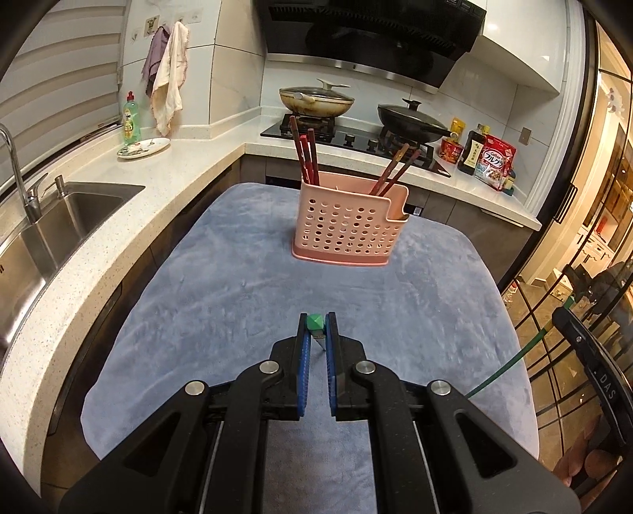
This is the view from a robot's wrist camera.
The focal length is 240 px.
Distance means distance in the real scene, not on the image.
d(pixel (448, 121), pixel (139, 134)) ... 152.5 cm
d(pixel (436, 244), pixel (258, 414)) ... 59.4 cm
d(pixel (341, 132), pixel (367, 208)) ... 82.3 cm
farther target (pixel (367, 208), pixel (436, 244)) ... pixel (436, 244)
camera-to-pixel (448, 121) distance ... 107.3 cm
